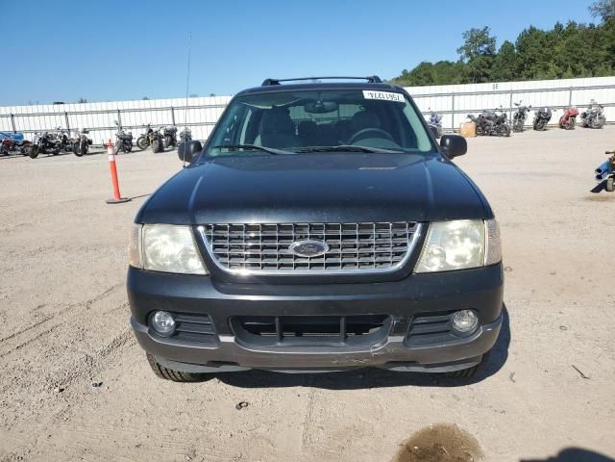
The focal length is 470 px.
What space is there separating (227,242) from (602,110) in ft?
97.6

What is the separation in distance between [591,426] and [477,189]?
4.32 feet

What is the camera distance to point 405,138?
11.3 ft

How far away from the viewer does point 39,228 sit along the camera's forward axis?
23.4 feet

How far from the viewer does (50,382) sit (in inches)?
114

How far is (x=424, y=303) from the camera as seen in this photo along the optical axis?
2125 millimetres

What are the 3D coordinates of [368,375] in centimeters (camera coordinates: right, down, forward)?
(37, 88, 286)

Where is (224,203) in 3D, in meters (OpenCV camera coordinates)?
(-0.40, -0.13, 2.25)

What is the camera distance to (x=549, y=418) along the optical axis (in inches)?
95.7

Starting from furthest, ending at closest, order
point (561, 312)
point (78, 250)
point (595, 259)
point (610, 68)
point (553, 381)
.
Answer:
point (610, 68), point (78, 250), point (595, 259), point (561, 312), point (553, 381)

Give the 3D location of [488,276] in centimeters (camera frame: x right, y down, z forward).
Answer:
(86, 22, 223)

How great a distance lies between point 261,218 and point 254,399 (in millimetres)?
1142

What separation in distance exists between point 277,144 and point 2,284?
3269 millimetres

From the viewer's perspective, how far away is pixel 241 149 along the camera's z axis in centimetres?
334

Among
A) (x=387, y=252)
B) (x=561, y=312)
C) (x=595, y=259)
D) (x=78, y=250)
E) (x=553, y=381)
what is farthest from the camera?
(x=78, y=250)

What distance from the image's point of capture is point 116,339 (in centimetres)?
344

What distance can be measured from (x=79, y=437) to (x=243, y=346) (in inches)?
40.5

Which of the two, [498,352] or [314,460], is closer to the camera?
[314,460]

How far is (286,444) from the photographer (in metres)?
2.31

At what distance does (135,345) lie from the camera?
3.37 metres

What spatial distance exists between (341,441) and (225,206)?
1.28 metres

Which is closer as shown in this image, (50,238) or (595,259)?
(595,259)
